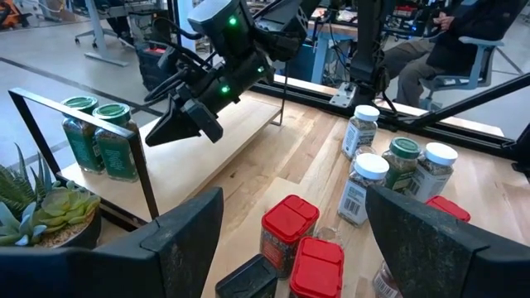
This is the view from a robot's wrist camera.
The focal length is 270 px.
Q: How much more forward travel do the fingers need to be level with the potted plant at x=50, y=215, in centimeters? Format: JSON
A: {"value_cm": 15.2}
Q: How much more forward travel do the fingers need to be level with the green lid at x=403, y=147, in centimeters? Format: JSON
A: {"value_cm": 29.8}
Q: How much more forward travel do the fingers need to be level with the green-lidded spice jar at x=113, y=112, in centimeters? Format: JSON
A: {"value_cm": 24.0}
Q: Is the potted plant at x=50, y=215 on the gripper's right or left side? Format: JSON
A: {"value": "left"}
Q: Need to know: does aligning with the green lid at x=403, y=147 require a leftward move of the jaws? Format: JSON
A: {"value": false}
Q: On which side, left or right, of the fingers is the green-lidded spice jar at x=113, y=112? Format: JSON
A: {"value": "left"}
